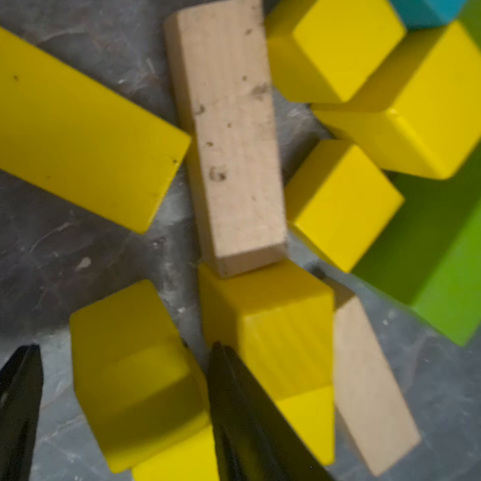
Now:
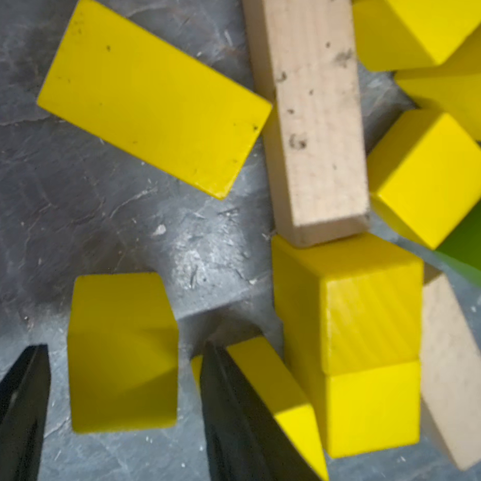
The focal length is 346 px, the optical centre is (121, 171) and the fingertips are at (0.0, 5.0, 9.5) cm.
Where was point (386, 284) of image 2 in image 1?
[299, 316]
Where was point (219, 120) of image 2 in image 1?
[138, 152]
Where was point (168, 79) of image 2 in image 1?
[82, 110]
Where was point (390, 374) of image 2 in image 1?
[305, 400]
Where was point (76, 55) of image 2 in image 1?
out of view
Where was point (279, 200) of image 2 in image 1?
[203, 230]
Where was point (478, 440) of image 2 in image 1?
[389, 446]
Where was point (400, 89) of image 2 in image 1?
[316, 119]
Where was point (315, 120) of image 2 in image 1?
[234, 152]
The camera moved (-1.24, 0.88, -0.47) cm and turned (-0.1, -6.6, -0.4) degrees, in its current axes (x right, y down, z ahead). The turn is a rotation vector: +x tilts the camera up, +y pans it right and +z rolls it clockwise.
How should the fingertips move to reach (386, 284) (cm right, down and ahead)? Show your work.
In image 1: (299, 316)
Lens distortion: small
With the camera's turn undone = (299, 316) rotated by (0.1, 6.6, 0.4) degrees = (352, 327)
Parallax in y = 327 - 284 = 43 px
Pixels from centre = 327 - 171 = 156 px
Depth = (focal length * move down - pixels from centre * move ahead) / parallax = (346 * 0.88 - 156 * (-0.47)) / 43 = (304.48 - (-73.32)) / 43 = 377.8 / 43 = 8.8 cm
Right of the camera: about 6.7 cm
Down from the camera: about 2.7 cm
Offset = (right, down, depth) - fingertips = (6.7, 2.7, 8.8) - (0.0, 5.0, 9.5) = (6.7, -2.3, -0.7) cm
Between the fingers? no
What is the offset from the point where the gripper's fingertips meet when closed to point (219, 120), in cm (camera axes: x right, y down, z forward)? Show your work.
In image 1: (138, 152)
Lens distortion: small
With the camera's turn undone = (138, 152) rotated by (0.1, 6.6, 0.4) degrees = (178, 151)
Parallax in x = 178 - 219 = -41 px
Pixels from centre = 178 - 121 = 57 px
Depth = (focal length * move right - pixels from centre * move ahead) / parallax = (346 * (-1.24) - 57 * (-0.47)) / (-41) = (-429.04 - (-26.79)) / (-41) = -402.25 / (-41) = 9.8 cm
Right of the camera = (x - centre x) * depth / focal length = (219 - 121) * 9.8 / 346 = 2.8 cm
Down from the camera = (y - centre y) * depth / focal length = (120 - 171) * 9.8 / 346 = -1.4 cm
Offset = (right, down, depth) - fingertips = (2.8, -1.4, 9.8) - (0.0, 5.0, 9.5) = (2.8, -6.4, 0.3) cm
Between the fingers? no
